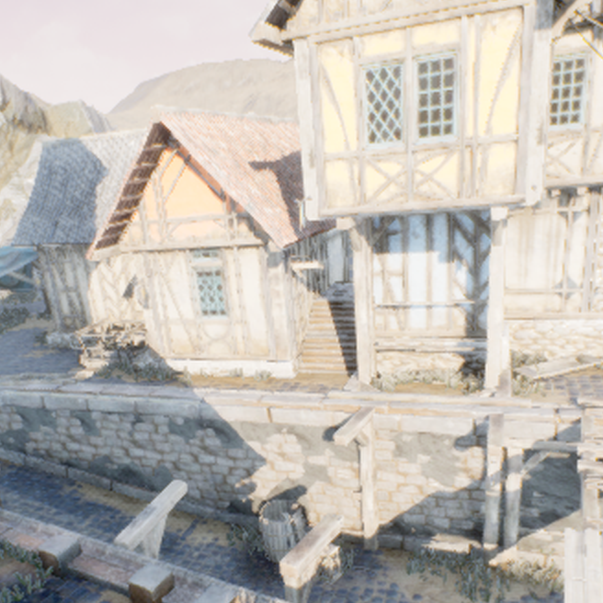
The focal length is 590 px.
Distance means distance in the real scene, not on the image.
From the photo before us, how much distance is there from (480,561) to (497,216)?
6904 millimetres

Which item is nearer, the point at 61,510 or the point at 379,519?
the point at 379,519

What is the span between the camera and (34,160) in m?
39.6

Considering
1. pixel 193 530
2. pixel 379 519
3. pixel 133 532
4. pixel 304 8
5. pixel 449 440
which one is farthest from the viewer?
pixel 193 530

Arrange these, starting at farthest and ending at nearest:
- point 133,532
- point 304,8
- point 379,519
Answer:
point 379,519 > point 304,8 > point 133,532

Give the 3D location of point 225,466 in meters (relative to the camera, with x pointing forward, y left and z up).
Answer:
(13.65, 1.86, -4.02)

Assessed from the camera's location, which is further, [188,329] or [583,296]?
[188,329]

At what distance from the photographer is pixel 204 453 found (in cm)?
1374

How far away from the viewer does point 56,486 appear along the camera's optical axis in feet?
48.5

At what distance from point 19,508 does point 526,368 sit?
497 inches

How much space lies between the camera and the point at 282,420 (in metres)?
12.7

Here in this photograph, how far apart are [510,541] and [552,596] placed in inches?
49.6

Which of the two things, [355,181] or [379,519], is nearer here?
[355,181]

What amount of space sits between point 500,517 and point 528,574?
1.25 meters

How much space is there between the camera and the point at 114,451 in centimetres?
1460

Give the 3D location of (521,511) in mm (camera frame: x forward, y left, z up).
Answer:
(11684, -4435, -4333)

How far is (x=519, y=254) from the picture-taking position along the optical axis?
14229 mm

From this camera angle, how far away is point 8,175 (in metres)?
39.0

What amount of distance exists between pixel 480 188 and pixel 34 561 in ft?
30.2

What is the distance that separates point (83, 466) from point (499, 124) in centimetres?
1255

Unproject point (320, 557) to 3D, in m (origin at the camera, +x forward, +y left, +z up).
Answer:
(8.74, -0.29, -4.05)

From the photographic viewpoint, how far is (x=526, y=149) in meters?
10.3

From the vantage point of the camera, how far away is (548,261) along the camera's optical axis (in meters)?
14.1
